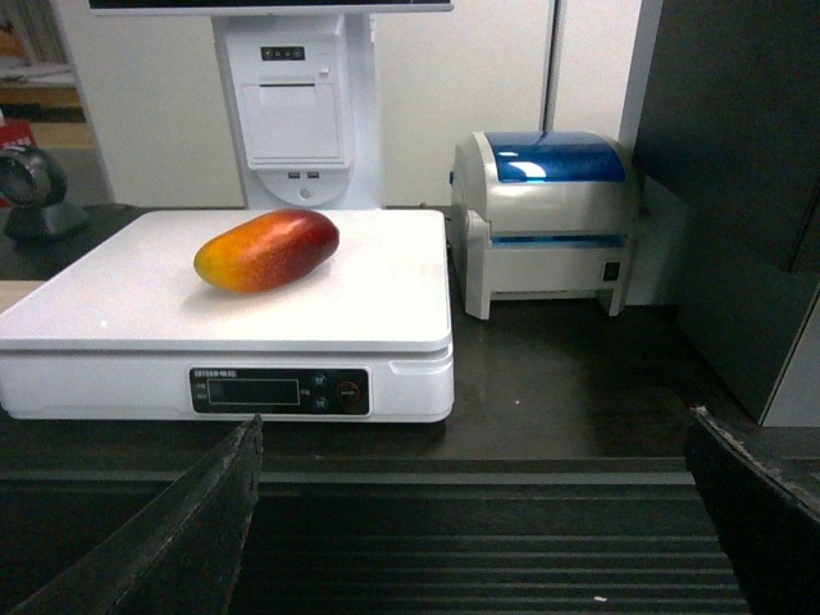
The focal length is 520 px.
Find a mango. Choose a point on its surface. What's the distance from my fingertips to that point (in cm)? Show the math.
Where the fingertips would meet: at (467, 436), depth ≈ 10.1 cm
Mango: at (267, 249), depth ≈ 40.2 cm
Ahead = object depth - fingertip depth = 40.2 - 10.1 = 30.1 cm
Right of the fingertips ≈ -12.8 cm
Down from the fingertips ≈ -7.7 cm
Straight-line distance = √(ahead² + right² + down²) = √(30.1² + (-12.8)² + (-7.7)²) = 33.6 cm
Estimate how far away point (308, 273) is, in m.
0.443
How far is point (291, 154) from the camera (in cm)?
61.2
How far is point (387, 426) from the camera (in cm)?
41.5
